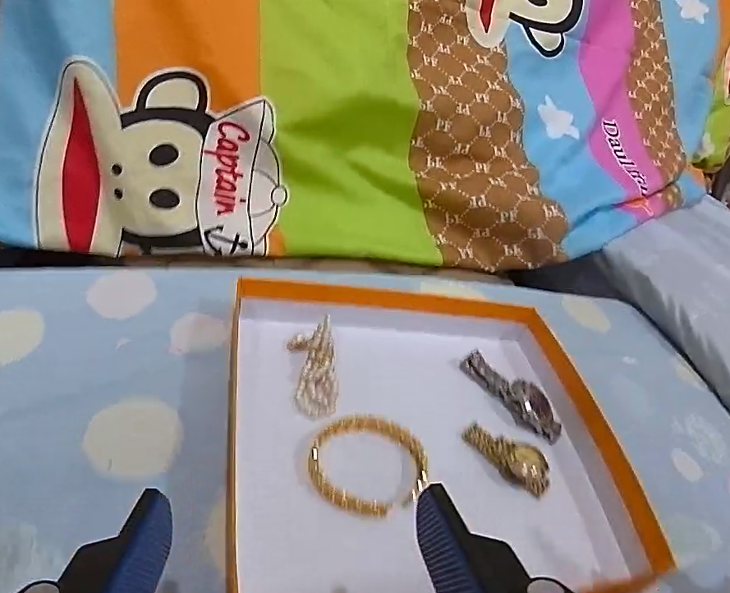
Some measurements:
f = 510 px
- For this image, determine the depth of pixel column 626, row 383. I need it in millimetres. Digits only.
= 359
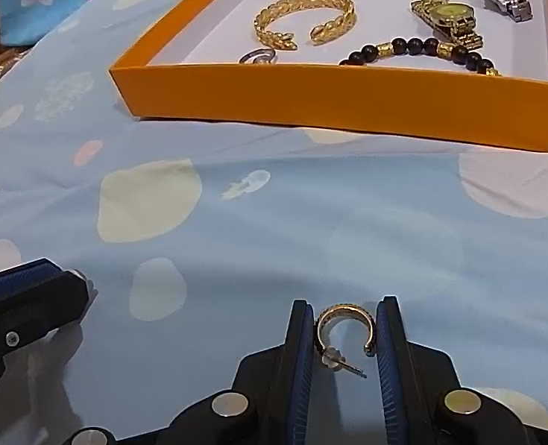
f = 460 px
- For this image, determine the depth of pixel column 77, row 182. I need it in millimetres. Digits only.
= 223
